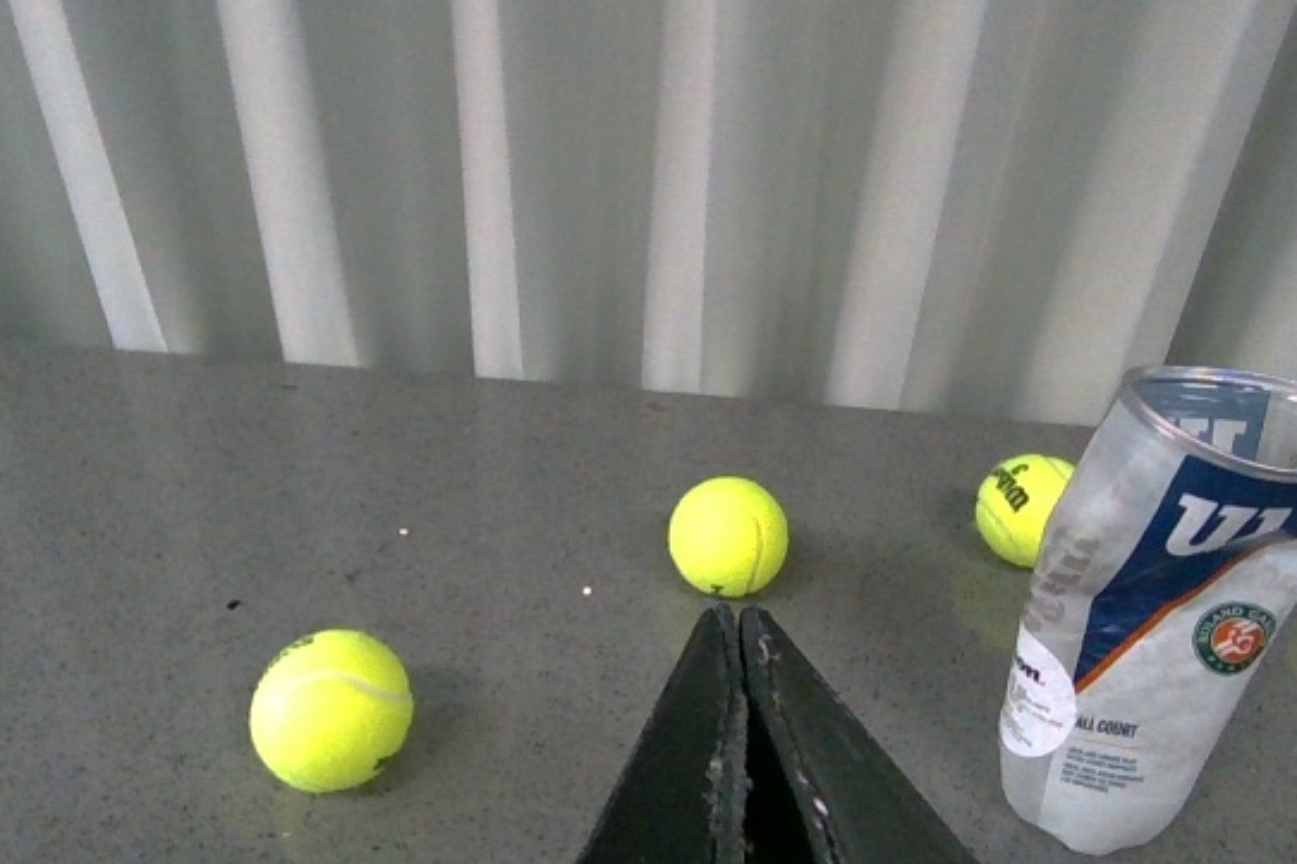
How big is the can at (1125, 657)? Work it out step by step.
True size ≈ 20.6 cm
Edge pixels: (1039, 825), (1271, 377)
Size in pixels = sqrt((1271 - 1039)^2 + (825 - 377)^2) = 505 px
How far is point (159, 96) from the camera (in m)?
0.68
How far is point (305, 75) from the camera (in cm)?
64.1
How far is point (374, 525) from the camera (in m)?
0.59
